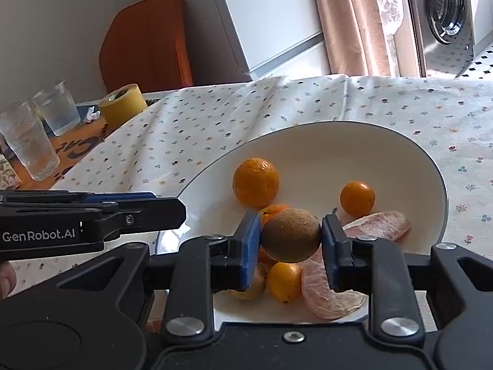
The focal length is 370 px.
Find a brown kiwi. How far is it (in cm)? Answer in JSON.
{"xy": [292, 233], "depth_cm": 12.4}
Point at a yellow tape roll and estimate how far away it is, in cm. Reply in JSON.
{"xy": [126, 102], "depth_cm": 56.5}
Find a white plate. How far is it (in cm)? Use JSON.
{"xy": [313, 157], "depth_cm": 31.8}
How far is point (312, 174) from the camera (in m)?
0.312
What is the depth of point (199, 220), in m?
0.286
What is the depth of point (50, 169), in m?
0.506
